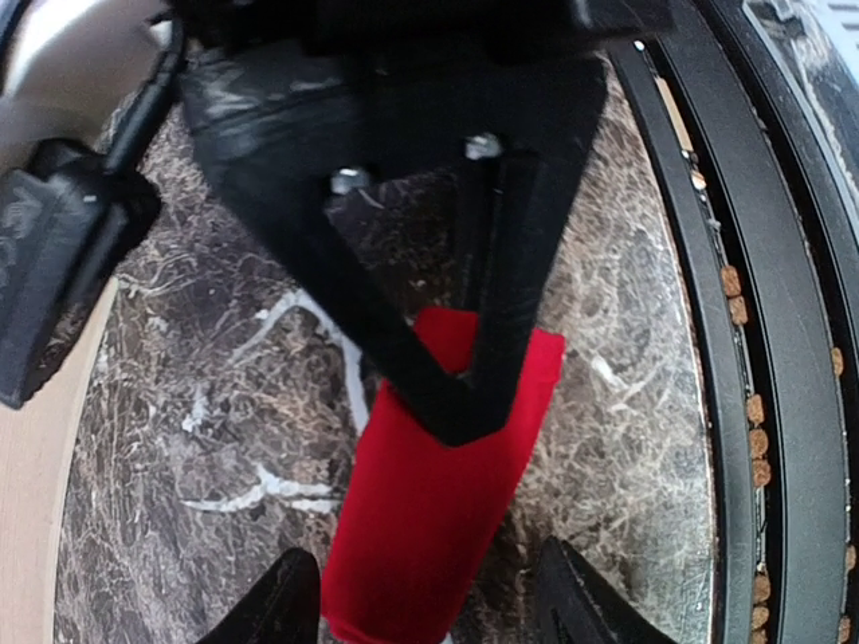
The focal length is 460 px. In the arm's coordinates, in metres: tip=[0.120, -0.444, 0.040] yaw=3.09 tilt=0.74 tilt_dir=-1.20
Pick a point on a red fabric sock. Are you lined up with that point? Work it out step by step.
Red fabric sock: pixel (424, 506)
Spot straight below the gripper: (433, 560)
Error right in the picture ~ -0.002 m
Error up in the picture ~ 0.013 m
Picture right, in the arm's axes = (cos(yaw), sin(yaw)) = (cos(3.09), sin(3.09)) = (-0.999, 0.052)
Picture up, in the arm's axes = (-sin(yaw), cos(yaw)) = (-0.052, -0.999)
Move = error right * picture right + error up * picture up = -0.002 * (-0.999, 0.052) + 0.013 * (-0.052, -0.999) = (0.001, -0.013) m
Goal = tip + move = (0.120, -0.444) + (0.001, -0.013) = (0.121, -0.457) m
Distance to move = sqrt(0.001**2 + (-0.013)**2) = 0.013 m
Lined up (within 0.02 m)? 0.013 < 0.02, so yes
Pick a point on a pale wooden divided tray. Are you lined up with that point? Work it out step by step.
Pale wooden divided tray: pixel (36, 435)
Spot straight below the gripper: (433, 560)
Error right in the picture ~ -0.207 m
Error up in the picture ~ 0.020 m
Picture right, in the arm's axes = (cos(yaw), sin(yaw)) = (cos(3.09), sin(3.09)) = (-0.999, 0.052)
Picture up, in the arm's axes = (-sin(yaw), cos(yaw)) = (-0.052, -0.999)
Move = error right * picture right + error up * picture up = -0.207 * (-0.999, 0.052) + 0.020 * (-0.052, -0.999) = (0.206, -0.031) m
Goal = tip + move = (0.120, -0.444) + (0.206, -0.031) = (0.326, -0.475) m
Distance to move = sqrt(0.206**2 + (-0.031)**2) = 0.208 m
Lined up (within 0.02 m)? 0.208 >= 0.02, so no
